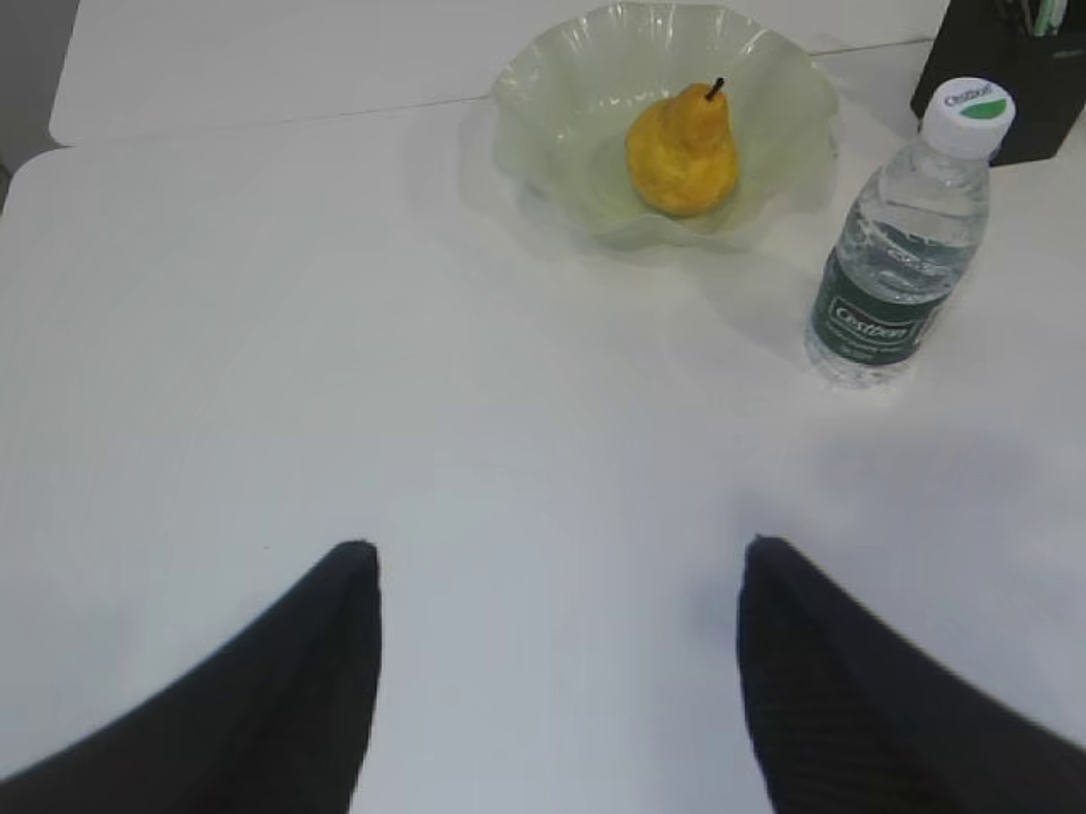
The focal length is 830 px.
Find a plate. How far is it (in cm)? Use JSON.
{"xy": [562, 100], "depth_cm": 57.4}
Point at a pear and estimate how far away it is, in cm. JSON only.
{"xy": [682, 150], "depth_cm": 49.6}
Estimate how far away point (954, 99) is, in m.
0.335
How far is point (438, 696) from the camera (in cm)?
38.8
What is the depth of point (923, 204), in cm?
36.6
